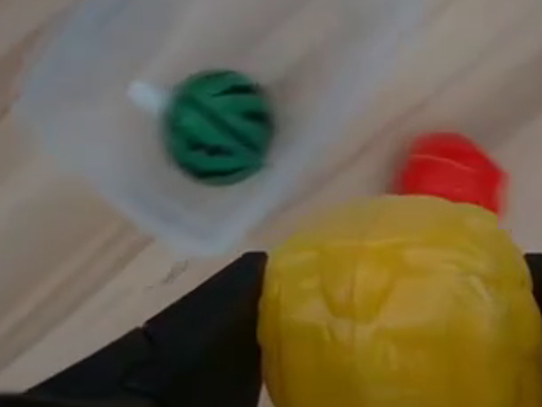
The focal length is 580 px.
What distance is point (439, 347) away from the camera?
80mm

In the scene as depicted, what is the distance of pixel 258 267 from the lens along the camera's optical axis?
9.9 cm

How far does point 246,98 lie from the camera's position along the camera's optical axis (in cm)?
29.4

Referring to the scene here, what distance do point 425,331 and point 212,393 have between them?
0.099ft

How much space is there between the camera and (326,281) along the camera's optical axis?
0.09m

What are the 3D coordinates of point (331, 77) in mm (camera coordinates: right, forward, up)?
(35, 327, 72)

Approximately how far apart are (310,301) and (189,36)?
0.27 m

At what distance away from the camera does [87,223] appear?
0.35 metres

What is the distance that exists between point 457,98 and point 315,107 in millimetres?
84

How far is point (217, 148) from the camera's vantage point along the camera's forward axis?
11.54 inches

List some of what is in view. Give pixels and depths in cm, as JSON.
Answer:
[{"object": "green striped ball", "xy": [215, 127], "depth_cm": 29.2}]

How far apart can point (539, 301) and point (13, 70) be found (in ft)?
1.06

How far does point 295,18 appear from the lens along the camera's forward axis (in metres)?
0.32

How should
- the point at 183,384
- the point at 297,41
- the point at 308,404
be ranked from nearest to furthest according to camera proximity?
the point at 183,384 → the point at 308,404 → the point at 297,41

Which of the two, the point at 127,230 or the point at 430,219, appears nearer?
the point at 430,219

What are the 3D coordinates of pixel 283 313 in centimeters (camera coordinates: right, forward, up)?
(0.2, 8.8, -1.7)

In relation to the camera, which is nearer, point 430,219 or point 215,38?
point 430,219

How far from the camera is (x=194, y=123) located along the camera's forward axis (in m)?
0.29
